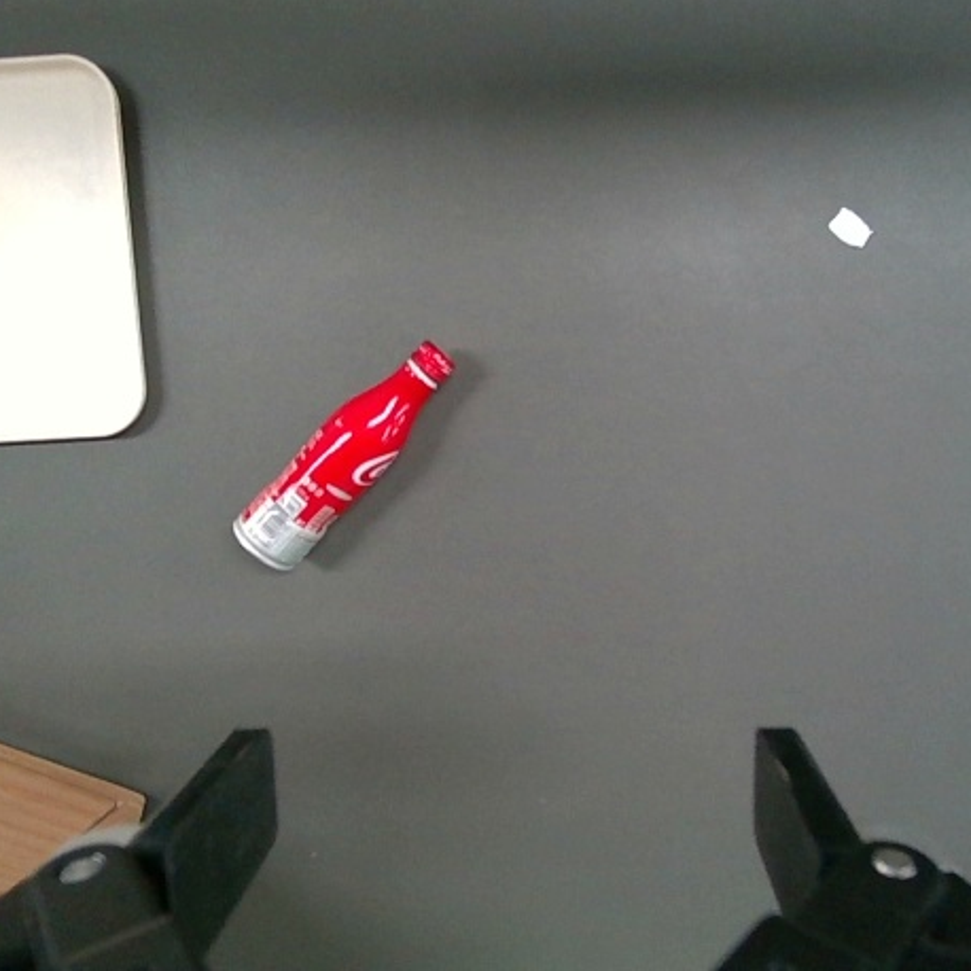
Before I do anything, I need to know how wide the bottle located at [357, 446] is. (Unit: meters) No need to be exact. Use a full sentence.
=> To grasp the bottle located at [357, 446], the gripper must open about 0.05 meters.
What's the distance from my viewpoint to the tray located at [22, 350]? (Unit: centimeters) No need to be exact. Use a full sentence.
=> In this image, the depth of the tray located at [22, 350] is roughly 59 centimeters.
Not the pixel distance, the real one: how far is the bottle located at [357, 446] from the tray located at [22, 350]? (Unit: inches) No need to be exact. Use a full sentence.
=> The distance of the bottle located at [357, 446] from the tray located at [22, 350] is about 11 inches.
